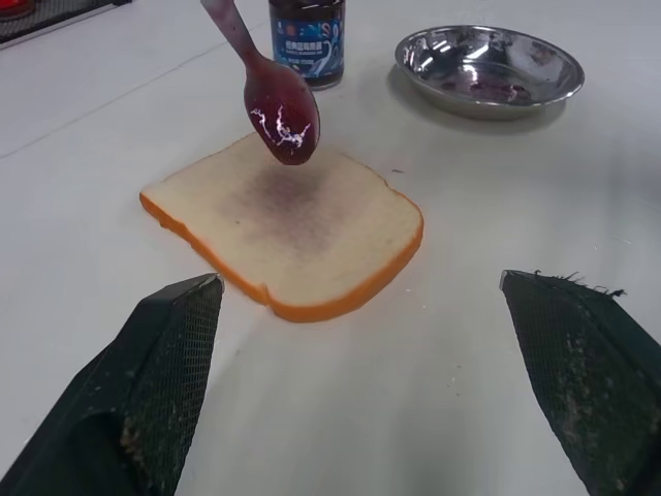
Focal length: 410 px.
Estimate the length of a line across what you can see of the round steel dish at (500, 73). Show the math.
Physical span ~ 13.5 cm
Edges: (396, 66), (584, 80)
Apparent span = sqrt((584 - 396)**2 + (80 - 66)**2) = 189 px
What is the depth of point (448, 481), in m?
0.137
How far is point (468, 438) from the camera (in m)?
0.146
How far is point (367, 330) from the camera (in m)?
0.180
